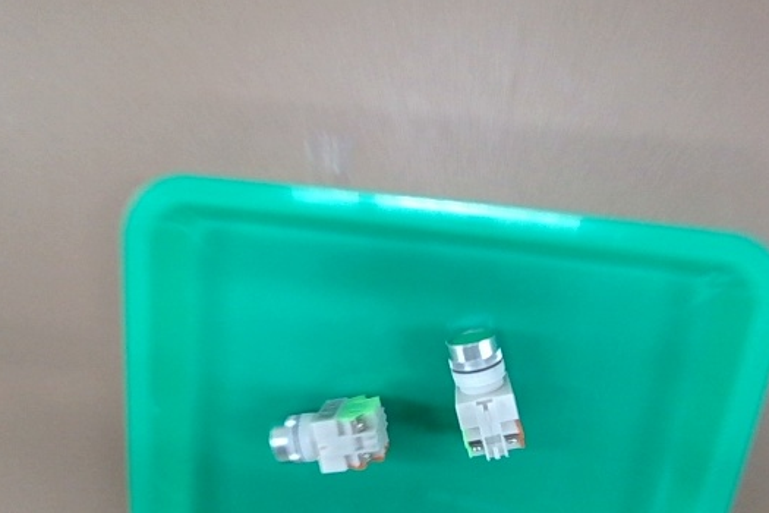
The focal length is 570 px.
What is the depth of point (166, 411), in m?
0.352
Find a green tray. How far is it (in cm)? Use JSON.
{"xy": [624, 414], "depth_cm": 32.5}
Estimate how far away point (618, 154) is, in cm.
29.2
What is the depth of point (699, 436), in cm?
31.1
